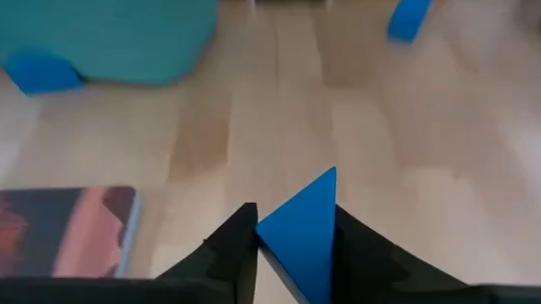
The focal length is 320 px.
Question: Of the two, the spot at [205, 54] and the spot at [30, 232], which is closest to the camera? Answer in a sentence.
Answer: It's the spot at [30, 232].

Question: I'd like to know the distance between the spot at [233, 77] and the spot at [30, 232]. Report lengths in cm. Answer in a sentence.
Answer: They're about 21.9 cm apart.

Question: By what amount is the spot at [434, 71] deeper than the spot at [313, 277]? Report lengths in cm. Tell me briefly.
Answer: Something like 25.5 cm.

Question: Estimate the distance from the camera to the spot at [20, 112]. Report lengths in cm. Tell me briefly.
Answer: Somewhere near 30.7 cm.

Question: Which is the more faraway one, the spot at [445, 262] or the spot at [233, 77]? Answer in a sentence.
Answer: The spot at [233, 77], it's more distant.

